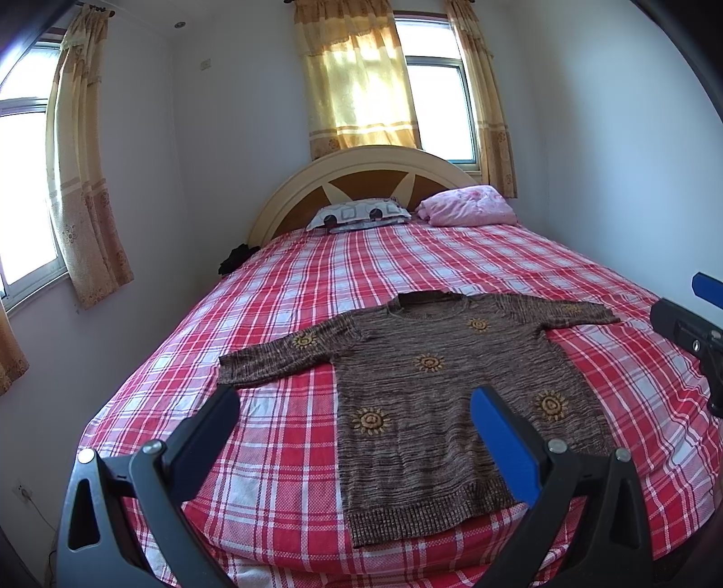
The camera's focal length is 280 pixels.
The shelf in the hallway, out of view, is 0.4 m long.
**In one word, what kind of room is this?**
Bedroom

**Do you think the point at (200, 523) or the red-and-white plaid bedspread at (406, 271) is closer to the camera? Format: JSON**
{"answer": "point at (200, 523)"}

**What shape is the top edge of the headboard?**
The top edge of the headboard is a rounded arch.

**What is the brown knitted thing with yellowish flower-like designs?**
A sweater

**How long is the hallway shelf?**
0.4 m

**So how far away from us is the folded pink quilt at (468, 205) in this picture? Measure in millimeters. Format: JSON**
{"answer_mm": 1471}

